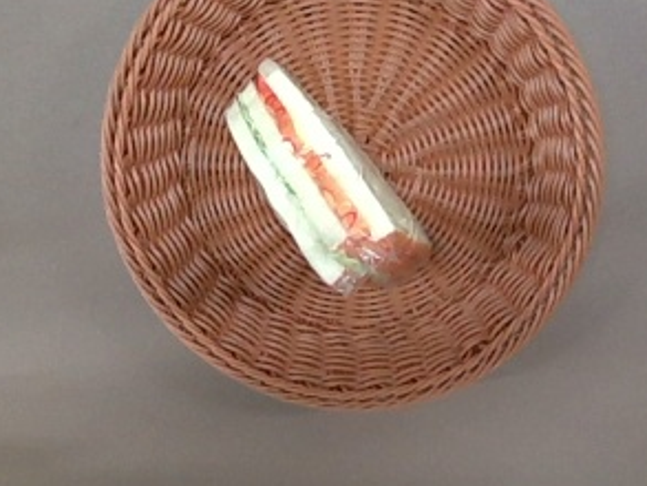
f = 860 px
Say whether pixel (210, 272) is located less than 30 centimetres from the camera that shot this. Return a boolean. false
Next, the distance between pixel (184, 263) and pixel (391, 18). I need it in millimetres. Somewhere around 199 millimetres.
